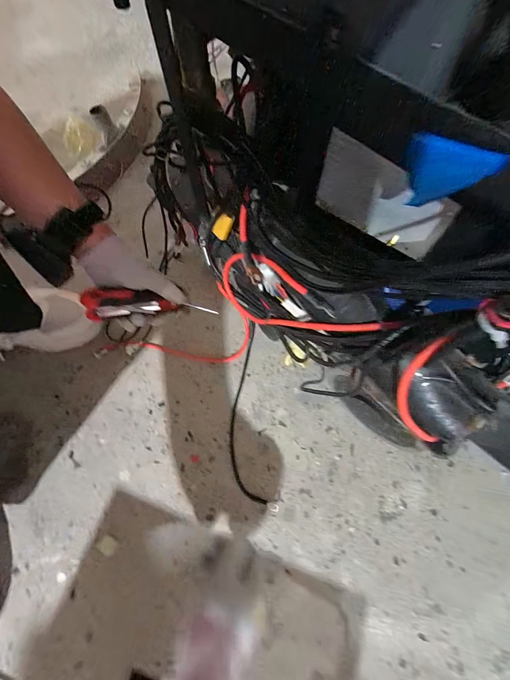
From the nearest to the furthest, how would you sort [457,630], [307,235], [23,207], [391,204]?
[391,204]
[307,235]
[23,207]
[457,630]

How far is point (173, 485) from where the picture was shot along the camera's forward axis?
41.6 centimetres

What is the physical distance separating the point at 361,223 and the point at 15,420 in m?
0.561

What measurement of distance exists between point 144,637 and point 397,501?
370 mm

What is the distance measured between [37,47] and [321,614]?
4.897ft

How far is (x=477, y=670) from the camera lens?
33.6cm

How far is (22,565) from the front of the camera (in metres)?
0.385

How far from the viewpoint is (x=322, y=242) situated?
0.870ft

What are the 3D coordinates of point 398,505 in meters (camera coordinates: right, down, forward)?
(0.200, 0.232, 0.401)

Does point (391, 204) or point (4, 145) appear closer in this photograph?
point (391, 204)

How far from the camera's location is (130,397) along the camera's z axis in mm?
466

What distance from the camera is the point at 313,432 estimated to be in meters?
0.438

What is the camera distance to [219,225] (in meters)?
0.322

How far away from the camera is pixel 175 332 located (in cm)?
50.5

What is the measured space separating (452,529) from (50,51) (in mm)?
1484

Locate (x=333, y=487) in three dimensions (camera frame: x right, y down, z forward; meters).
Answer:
(0.112, 0.211, 0.410)

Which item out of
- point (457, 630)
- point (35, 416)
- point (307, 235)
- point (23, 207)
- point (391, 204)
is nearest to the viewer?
point (391, 204)

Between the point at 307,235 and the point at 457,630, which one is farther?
the point at 457,630

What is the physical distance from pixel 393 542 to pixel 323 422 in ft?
0.576

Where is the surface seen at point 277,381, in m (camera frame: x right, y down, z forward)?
(0.037, 0.068, 0.467)

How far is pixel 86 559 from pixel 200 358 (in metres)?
0.312

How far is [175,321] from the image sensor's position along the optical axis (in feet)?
1.672
